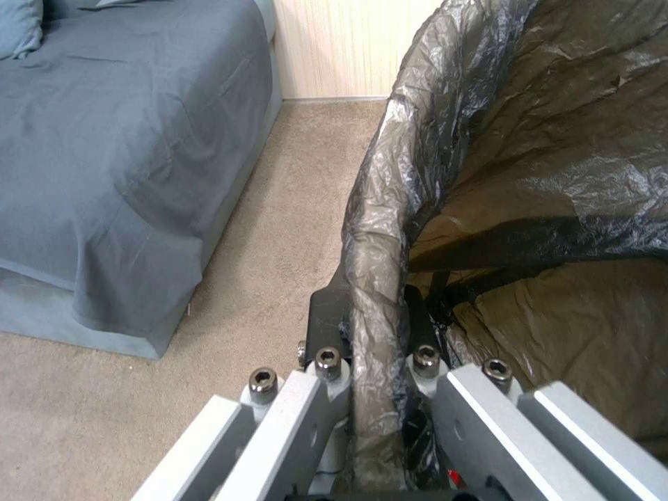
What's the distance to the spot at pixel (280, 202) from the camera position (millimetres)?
That's 881 millimetres.
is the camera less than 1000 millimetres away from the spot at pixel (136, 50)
yes
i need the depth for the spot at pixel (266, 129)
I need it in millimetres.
The spot at pixel (266, 129) sits about 1003 millimetres away.
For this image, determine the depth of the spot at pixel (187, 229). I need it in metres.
0.606 metres from the camera.
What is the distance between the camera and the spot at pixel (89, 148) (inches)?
Maybe 20.9 inches.
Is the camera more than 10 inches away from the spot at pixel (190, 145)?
yes
